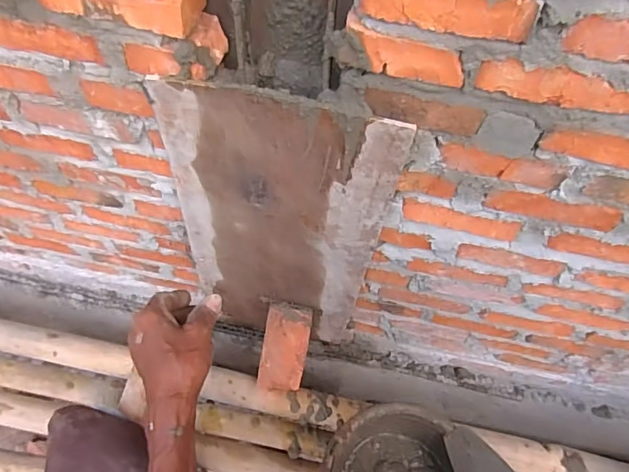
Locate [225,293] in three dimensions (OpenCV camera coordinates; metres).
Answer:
(-0.176, 0.114, 0.964)

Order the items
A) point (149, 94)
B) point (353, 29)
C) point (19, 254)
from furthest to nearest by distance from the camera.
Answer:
point (19, 254) → point (149, 94) → point (353, 29)

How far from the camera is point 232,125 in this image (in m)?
0.58

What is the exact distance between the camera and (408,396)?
1.13 meters

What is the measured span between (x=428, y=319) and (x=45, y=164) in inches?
27.34

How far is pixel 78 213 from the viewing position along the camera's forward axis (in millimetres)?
852

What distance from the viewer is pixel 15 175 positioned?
780 millimetres

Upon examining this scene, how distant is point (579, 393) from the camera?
1.03 m

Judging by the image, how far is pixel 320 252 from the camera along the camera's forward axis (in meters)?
0.76

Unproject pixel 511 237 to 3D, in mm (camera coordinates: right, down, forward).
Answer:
(263, 1, 654)

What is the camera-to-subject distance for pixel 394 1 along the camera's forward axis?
42.7cm

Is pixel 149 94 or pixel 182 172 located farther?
pixel 182 172

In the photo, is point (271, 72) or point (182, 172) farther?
point (182, 172)

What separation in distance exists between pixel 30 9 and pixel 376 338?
0.82 m

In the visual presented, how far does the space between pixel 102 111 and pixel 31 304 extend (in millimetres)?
721

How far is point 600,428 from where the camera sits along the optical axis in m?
1.08

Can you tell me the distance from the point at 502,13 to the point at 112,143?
50.9cm

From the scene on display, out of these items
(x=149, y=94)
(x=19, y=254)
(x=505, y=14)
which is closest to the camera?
(x=505, y=14)

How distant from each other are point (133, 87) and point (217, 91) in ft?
0.37

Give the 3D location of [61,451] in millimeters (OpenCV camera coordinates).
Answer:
(-223, 190, 432)

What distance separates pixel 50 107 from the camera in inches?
24.81

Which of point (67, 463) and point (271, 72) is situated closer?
point (67, 463)

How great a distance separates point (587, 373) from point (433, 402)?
0.34 meters
